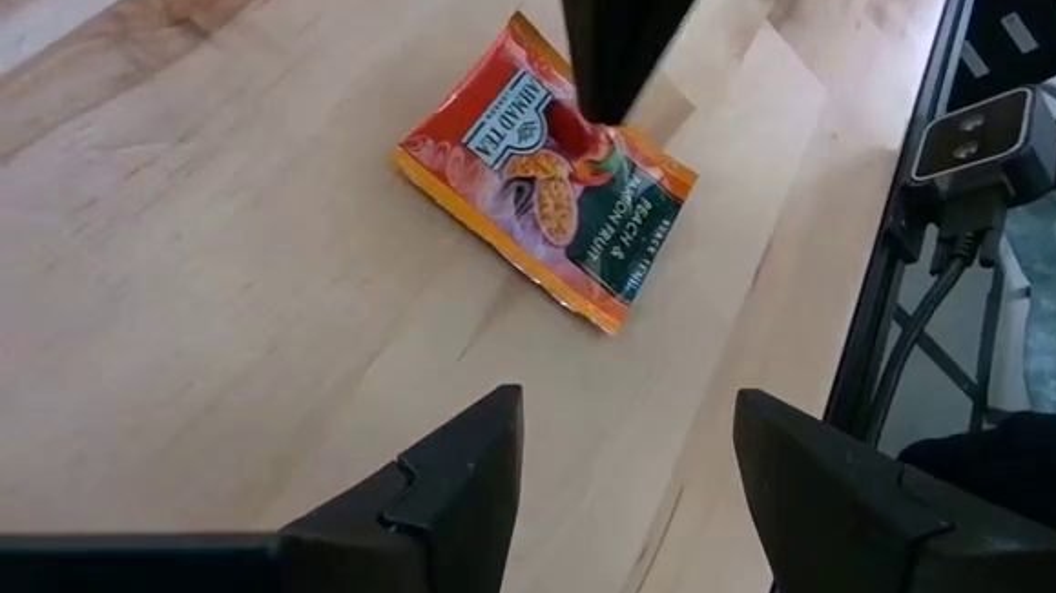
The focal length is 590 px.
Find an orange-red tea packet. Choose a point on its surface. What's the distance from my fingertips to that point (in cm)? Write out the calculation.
Where the fingertips would meet: pixel (642, 418), depth ≈ 11.0 cm
Orange-red tea packet: pixel (566, 190), depth ≈ 16.8 cm
Forward = object depth - fingertip depth = 16.8 - 11.0 = 5.8 cm
Right of the fingertips ≈ -1.6 cm
Down from the fingertips ≈ -5.4 cm
Straight-line distance = √(forward² + right² + down²) = √(5.8² + (-1.6)² + (-5.4)²) = 8.1 cm
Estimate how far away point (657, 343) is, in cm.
17.9
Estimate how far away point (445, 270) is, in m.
0.149
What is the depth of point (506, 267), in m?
0.158
